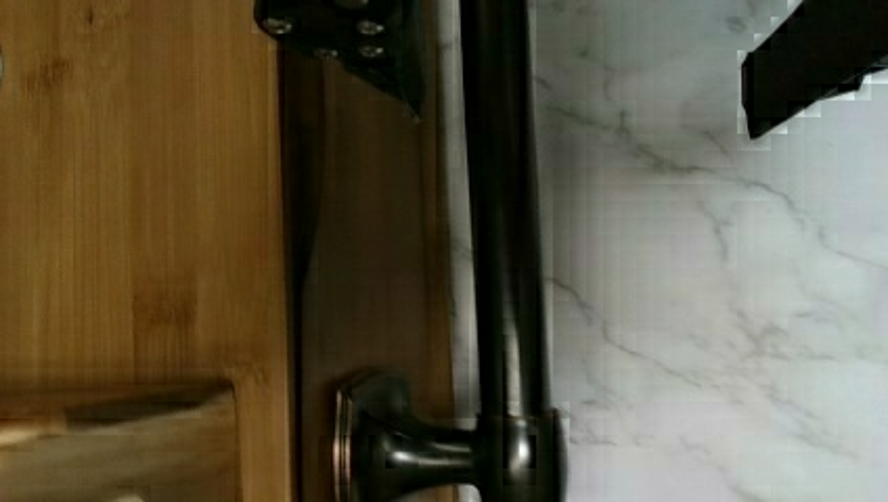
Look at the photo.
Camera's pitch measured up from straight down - 21°
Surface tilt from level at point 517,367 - 17°
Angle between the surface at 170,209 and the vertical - 89°
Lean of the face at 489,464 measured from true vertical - 81°
